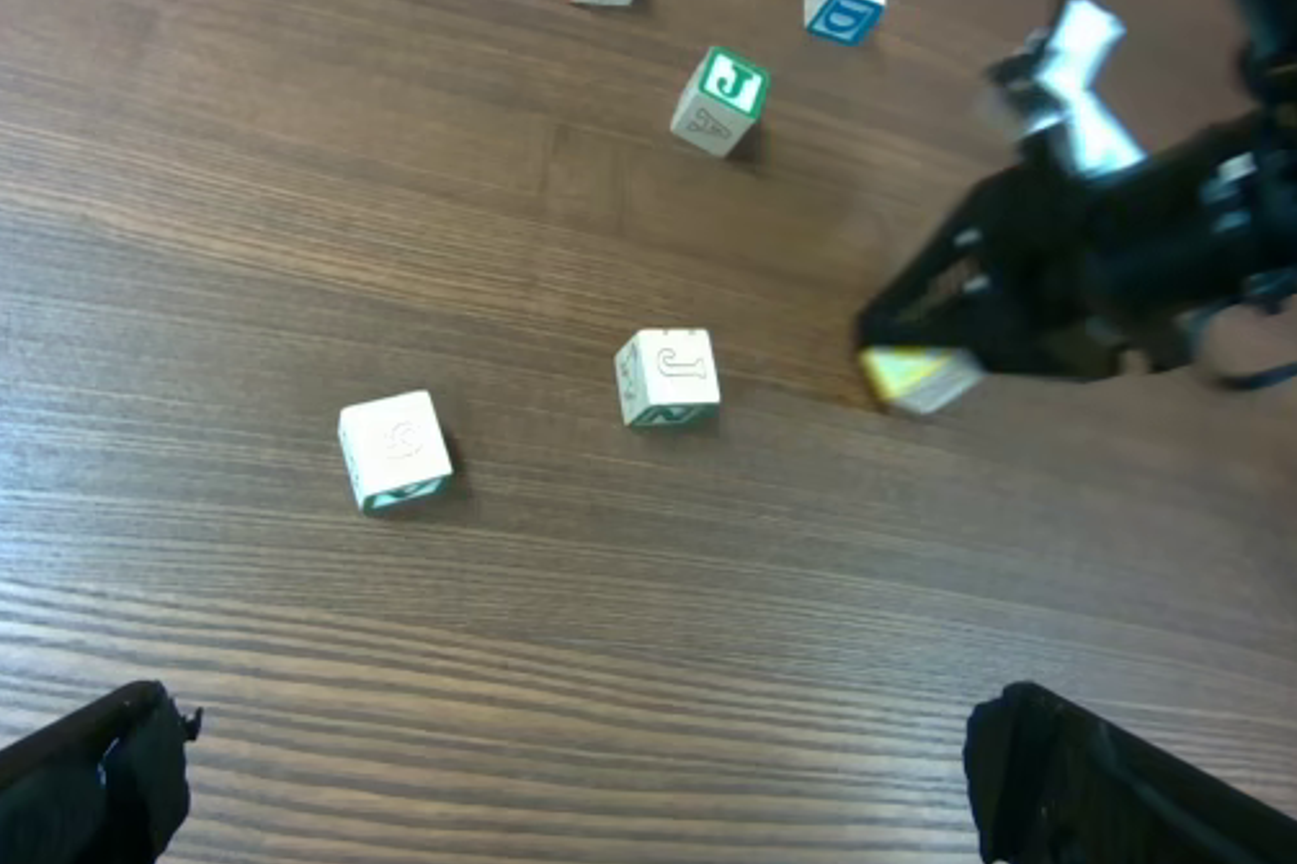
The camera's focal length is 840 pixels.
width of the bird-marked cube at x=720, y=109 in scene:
3.3cm.
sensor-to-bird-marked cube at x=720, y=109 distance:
36.6cm.
